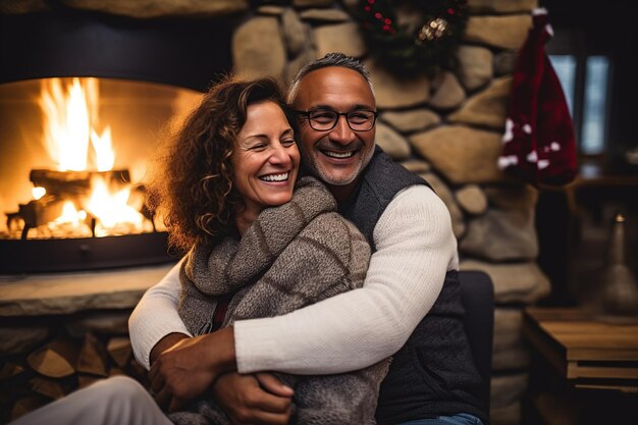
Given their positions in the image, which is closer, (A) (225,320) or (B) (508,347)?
(A) (225,320)

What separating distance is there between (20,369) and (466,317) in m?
1.51

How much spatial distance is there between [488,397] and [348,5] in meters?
1.46

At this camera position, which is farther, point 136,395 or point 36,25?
point 36,25

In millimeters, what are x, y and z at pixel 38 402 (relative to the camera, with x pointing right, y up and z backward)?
(-993, -670, -1709)

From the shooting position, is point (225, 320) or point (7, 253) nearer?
point (225, 320)

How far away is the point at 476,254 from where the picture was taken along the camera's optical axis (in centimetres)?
199

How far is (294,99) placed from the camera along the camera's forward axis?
4.72 feet

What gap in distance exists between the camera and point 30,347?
170 cm

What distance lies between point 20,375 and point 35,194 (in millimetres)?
680

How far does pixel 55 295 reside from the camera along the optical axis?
1.67m

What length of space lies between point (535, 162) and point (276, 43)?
1.08 m

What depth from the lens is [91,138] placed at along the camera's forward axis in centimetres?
195

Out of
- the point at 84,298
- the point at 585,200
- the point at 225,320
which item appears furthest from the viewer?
the point at 585,200

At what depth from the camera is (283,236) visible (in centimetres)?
111

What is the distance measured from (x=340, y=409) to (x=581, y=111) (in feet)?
16.6

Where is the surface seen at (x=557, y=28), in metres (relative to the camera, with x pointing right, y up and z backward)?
(2.28, 1.76, -4.61)

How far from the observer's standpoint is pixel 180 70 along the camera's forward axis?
1.89 meters

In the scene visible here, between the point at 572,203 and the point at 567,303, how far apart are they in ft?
1.59

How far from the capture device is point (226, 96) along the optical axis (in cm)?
124

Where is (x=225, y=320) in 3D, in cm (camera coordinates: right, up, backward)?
(-22, -26, -116)

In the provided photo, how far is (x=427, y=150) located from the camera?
1932 millimetres

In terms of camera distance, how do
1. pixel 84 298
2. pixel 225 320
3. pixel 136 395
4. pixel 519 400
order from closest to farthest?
pixel 136 395
pixel 225 320
pixel 84 298
pixel 519 400
